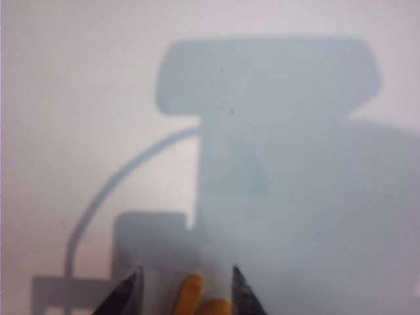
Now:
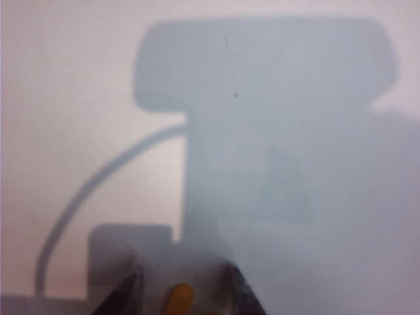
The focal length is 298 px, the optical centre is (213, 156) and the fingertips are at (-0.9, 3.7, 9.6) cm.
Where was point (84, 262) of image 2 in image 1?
[109, 246]
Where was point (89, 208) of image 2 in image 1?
[115, 198]
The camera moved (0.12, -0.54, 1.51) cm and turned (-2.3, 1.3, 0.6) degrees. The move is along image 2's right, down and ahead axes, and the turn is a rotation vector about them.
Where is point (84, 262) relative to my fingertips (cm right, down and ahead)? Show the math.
In image 1: (109, 246)
Lens distortion: small
Without the rotation = (109, 246) rotated by (2.3, -1.3, -0.6) degrees = (103, 235)
Disparity in y = 235 − 262 = -27 px
Pixels from centre = 235 − 156 = 79 px
Depth = (focal length × move down − pixels from centre × move ahead) ÷ disparity = (298 × (-0.54) − 79 × 1.51) ÷ (-27) = (-160.92 − 119.29) ÷ (-27) = -280.21 ÷ (-27) = 10.4 cm
Right of the camera = (x − centre x) × depth ÷ focal length = (84 − 213) × 10.4 ÷ 298 = -4.5 cm
Down from the camera = (y − centre y) × depth ÷ focal length = (262 − 156) × 10.4 ÷ 298 = 3.7 cm
From the fingertips = (right, down, depth) − fingertips = (-4.5, 3.7, 10.4) − (-0.9, 3.7, 9.6) = (-3.6, 0.0, 0.8) cm
Between the fingers? maybe
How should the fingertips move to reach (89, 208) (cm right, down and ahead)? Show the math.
In image 1: (115, 198)
Lens distortion: small
Without the rotation = (115, 198) rotated by (2.3, -1.3, -0.6) degrees = (108, 187)
Disparity in y = 187 − 208 = -21 px
Pixels from centre = 187 − 156 = 31 px
Depth = (focal length × move down − pixels from centre × move ahead) ÷ disparity = (298 × (-0.54) − 31 × 1.51) ÷ (-21) = (-160.92 − 46.81) ÷ (-21) = -207.73 ÷ (-21) = 9.9 cm
Right of the camera = (x − centre x) × depth ÷ focal length = (89 − 213) × 9.9 ÷ 298 = -4.1 cm
Down from the camera = (y − centre y) × depth ÷ focal length = (208 − 156) × 9.9 ÷ 298 = 1.7 cm
From the fingertips = (right, down, depth) − fingertips = (-4.1, 1.7, 9.9) − (-0.9, 3.7, 9.6) = (-3.2, -2.0, 0.3) cm
Between the fingers? maybe
